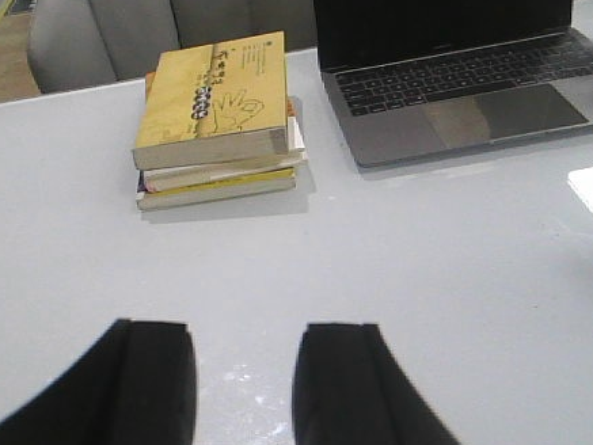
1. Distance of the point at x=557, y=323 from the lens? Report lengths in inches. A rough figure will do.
It's roughly 19 inches from the lens.
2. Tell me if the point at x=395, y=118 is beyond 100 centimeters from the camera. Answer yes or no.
no
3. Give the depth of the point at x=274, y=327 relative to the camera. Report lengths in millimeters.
The depth is 498 millimeters.
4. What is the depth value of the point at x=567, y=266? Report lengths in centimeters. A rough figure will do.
It's 52 centimeters away.
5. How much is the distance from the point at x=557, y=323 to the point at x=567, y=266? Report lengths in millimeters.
Just about 60 millimeters.
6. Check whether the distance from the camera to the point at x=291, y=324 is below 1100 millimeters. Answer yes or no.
yes
